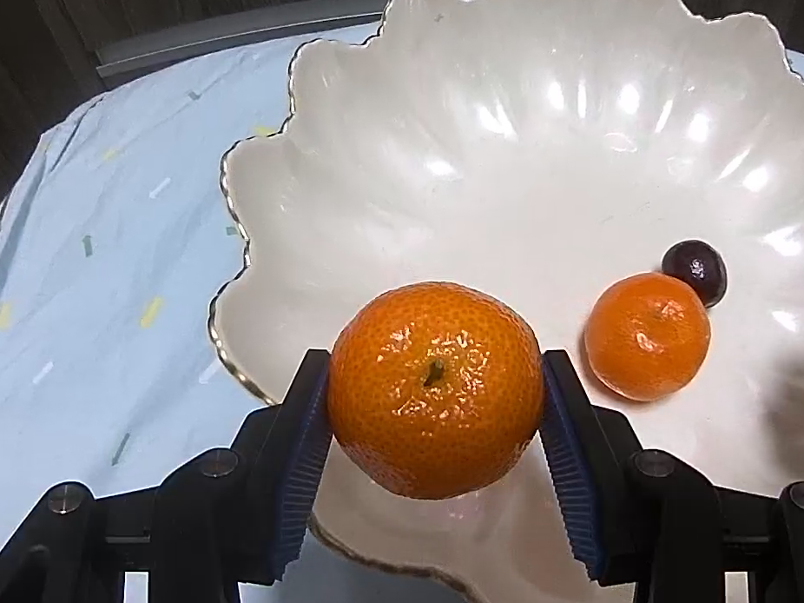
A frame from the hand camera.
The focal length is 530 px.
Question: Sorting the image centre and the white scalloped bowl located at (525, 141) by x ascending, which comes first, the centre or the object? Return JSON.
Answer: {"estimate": "the centre"}

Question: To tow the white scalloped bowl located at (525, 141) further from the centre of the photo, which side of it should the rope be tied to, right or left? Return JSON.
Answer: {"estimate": "right"}

